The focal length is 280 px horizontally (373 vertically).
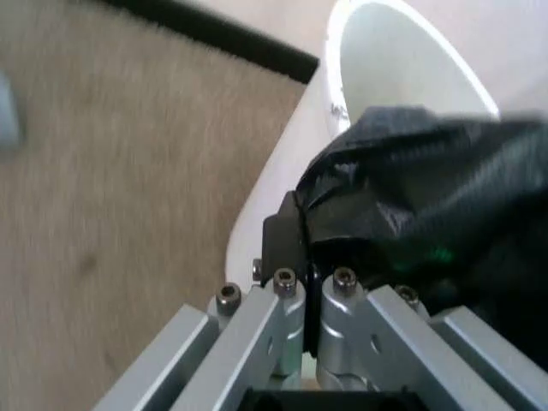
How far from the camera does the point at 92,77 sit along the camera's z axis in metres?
0.382

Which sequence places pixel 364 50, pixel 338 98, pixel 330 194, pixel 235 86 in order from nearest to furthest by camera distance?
pixel 330 194 < pixel 338 98 < pixel 364 50 < pixel 235 86

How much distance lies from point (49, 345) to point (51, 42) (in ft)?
0.967

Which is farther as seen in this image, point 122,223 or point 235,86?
point 235,86

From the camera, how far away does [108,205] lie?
1.121ft

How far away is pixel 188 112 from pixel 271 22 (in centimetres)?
20.1

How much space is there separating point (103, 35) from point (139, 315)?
0.316 meters

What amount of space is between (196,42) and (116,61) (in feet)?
0.465

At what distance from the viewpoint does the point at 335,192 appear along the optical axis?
0.120 m

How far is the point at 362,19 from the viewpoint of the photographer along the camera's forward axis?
24.1 cm

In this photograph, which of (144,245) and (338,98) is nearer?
(338,98)

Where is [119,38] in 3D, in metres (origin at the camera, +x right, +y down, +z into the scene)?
(-0.234, -0.198, 0.421)

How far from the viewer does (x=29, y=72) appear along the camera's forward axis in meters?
0.342

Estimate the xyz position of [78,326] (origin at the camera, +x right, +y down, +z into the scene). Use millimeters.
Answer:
(-203, 91, 288)

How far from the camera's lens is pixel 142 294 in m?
0.328

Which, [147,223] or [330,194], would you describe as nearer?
[330,194]

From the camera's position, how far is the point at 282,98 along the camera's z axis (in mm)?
566

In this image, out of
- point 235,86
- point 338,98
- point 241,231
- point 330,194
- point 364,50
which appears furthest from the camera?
point 235,86

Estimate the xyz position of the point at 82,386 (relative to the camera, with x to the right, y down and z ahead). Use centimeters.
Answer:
(-19.0, 13.2, 27.5)

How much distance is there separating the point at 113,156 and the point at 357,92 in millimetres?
316

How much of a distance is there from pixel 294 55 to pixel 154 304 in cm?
43.7

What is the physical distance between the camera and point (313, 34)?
1.764ft

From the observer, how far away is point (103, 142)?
36.3cm
